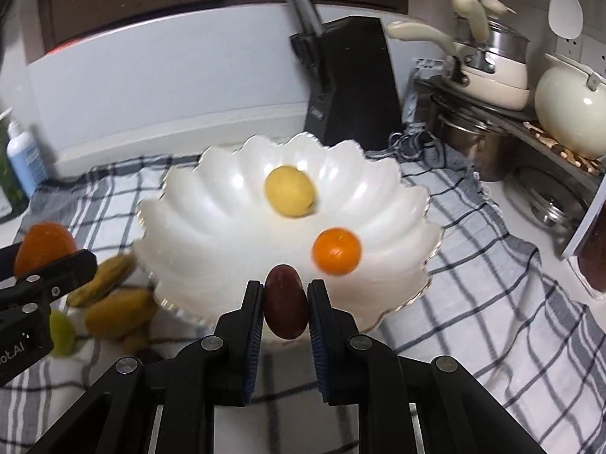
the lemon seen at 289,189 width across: 2.1 inches
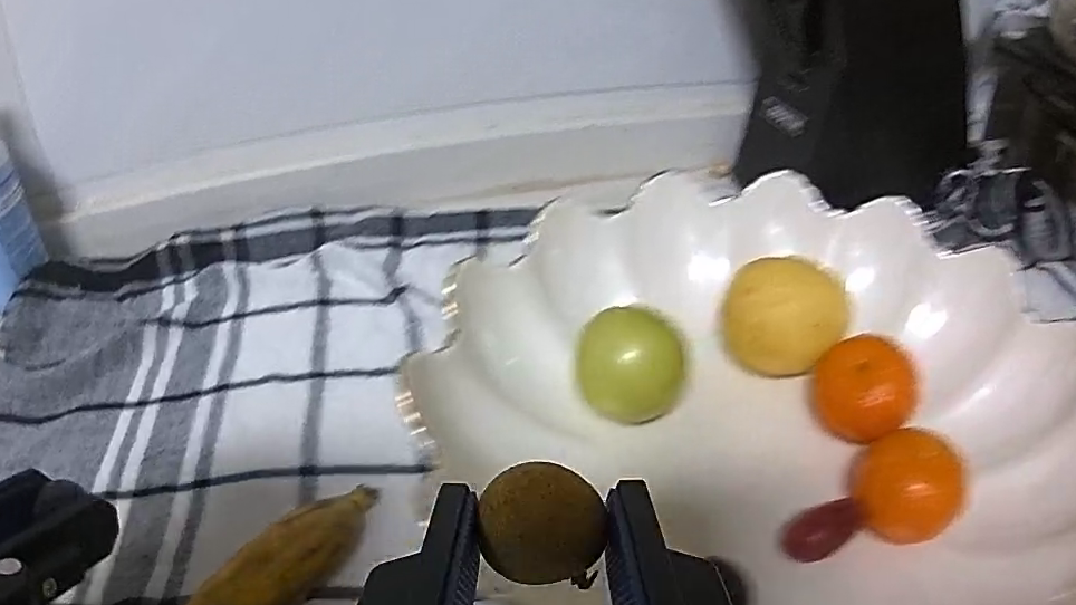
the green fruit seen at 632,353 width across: 1.8 inches
